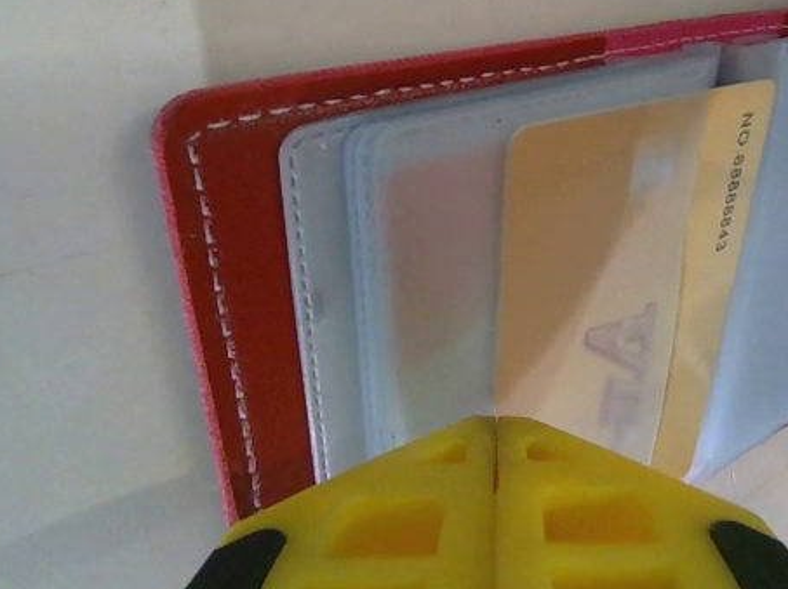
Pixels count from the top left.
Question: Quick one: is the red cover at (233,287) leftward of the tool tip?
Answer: Yes.

